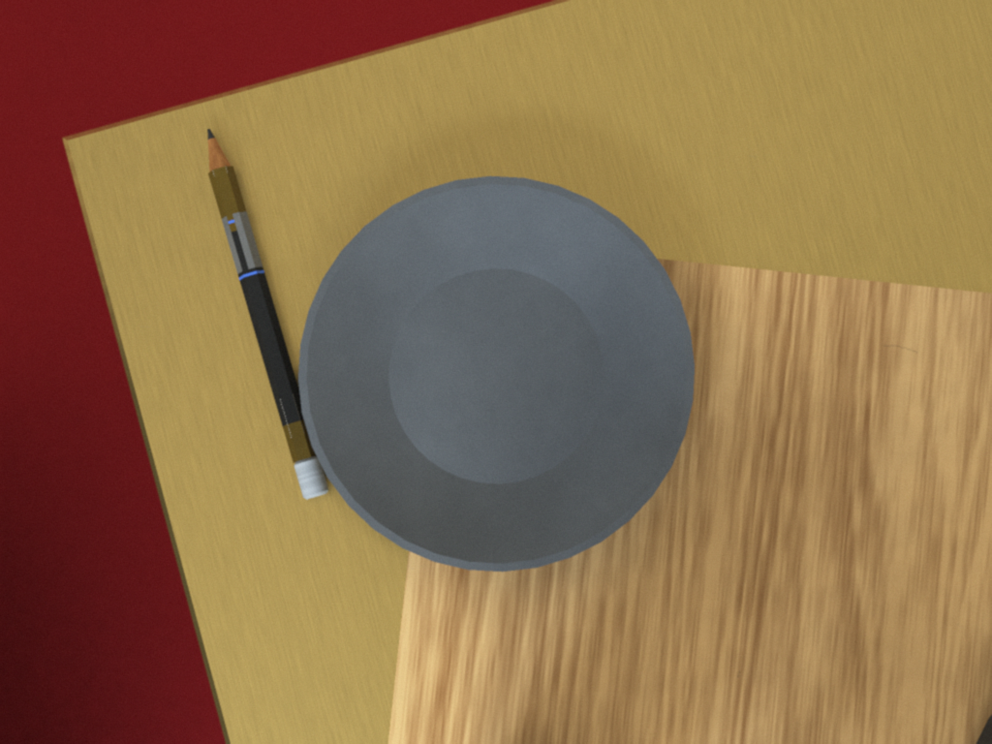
Q: Along the viewing direction, how far away is the pencil seen at x=264, y=320 in mm?
A: 746 millimetres.
Q: How far from the camera would you say point x=439, y=605 is in mm?
A: 748 millimetres.
Q: Checking: how far is the plate seen at x=496, y=374 from my camera right now in mm?
A: 749 millimetres.
Q: I'm wondering how far the pencil seen at x=264, y=320 is from the plate seen at x=496, y=374. Use mm.
A: 89 millimetres.
